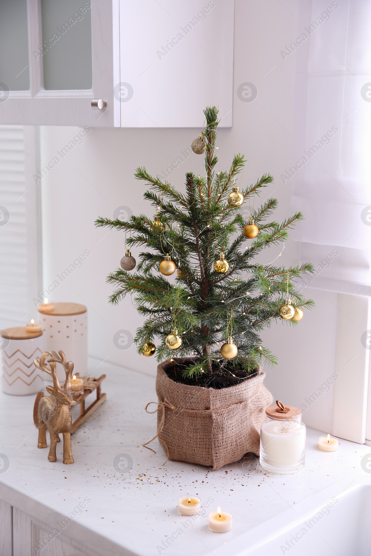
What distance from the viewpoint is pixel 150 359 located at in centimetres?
142

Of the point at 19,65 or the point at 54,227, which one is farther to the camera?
the point at 54,227

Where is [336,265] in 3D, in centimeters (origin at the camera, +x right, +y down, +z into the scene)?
(28, -2, 99)

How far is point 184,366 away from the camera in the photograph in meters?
1.01

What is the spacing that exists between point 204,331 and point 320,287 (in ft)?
0.82

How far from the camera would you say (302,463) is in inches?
36.7

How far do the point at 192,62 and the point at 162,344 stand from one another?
0.56 metres

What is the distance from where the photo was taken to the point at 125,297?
1.46m

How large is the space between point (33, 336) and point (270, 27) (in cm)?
86

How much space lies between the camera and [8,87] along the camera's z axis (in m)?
1.10

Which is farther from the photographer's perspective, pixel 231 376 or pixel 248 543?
pixel 231 376

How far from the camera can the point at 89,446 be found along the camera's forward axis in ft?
3.36

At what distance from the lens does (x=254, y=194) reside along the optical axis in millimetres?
1127

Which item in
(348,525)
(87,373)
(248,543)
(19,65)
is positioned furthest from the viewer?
(87,373)

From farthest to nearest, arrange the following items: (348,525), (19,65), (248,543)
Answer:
(19,65)
(348,525)
(248,543)

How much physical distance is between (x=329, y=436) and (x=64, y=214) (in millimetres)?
1001

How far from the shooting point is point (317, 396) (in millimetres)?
1097

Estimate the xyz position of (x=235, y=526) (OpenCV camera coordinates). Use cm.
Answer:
(7, 36, 77)

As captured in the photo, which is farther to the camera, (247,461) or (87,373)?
(87,373)

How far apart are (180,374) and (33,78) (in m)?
0.63

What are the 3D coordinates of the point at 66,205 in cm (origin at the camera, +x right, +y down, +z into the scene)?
(-36, -22, 161)

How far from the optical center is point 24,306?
5.68 ft

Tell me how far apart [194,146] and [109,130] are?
24.7 inches
